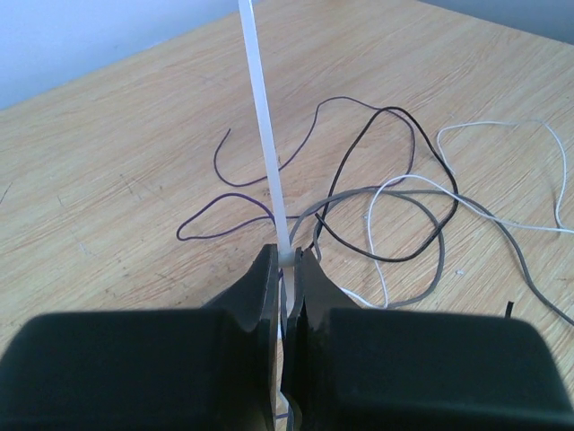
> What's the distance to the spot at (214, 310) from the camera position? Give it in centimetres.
around 3.5 centimetres
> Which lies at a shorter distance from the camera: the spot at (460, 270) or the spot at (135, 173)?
the spot at (460, 270)
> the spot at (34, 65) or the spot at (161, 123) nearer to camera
the spot at (161, 123)
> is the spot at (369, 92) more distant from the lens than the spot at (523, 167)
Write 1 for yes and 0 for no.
1
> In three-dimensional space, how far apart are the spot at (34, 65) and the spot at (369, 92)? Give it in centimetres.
around 45.0 centimetres
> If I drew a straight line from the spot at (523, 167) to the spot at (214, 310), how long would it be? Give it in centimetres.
around 37.0 centimetres
